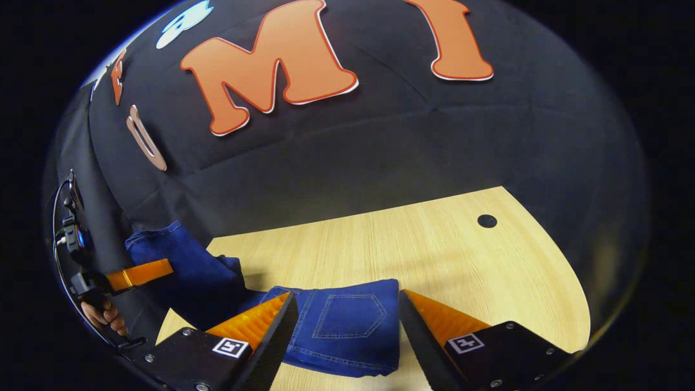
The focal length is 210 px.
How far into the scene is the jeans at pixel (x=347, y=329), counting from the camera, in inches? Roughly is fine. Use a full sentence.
The camera is separated from the jeans at pixel (x=347, y=329) by 11 in.
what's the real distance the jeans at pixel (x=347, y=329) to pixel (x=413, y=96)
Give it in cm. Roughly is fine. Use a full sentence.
The distance from the jeans at pixel (x=347, y=329) to pixel (x=413, y=96) is 53 cm.
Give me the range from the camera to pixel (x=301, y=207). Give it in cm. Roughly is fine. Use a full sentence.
Measured from the camera, pixel (x=301, y=207) is 59 cm away.
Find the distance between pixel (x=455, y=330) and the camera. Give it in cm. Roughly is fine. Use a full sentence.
Pixel (x=455, y=330) is at a depth of 7 cm.
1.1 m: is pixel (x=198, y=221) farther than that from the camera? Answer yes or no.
No.
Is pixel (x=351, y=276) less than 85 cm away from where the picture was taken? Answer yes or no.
Yes.
